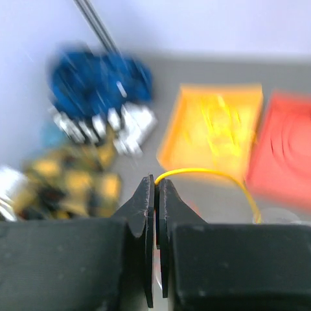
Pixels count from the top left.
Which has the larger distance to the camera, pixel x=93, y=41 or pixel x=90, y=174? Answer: pixel x=93, y=41
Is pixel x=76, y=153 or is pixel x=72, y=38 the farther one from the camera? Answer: pixel x=72, y=38
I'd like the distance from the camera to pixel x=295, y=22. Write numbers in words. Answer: fifty-three centimetres
